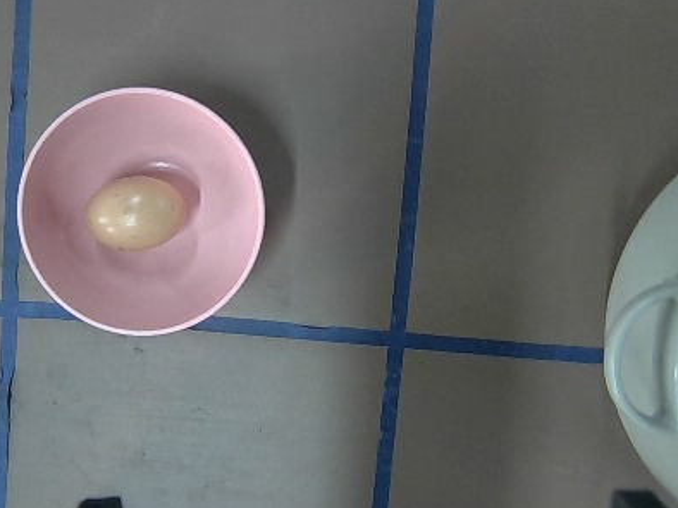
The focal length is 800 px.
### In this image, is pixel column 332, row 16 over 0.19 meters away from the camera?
yes

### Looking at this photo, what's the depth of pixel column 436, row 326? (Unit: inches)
roughly 19.3 inches

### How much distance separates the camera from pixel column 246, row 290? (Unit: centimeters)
roughly 48.6 centimeters

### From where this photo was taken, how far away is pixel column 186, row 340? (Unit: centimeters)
roughly 48.8 centimeters

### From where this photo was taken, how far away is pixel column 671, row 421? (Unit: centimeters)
roughly 37.9 centimeters

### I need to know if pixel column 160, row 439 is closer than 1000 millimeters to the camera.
yes

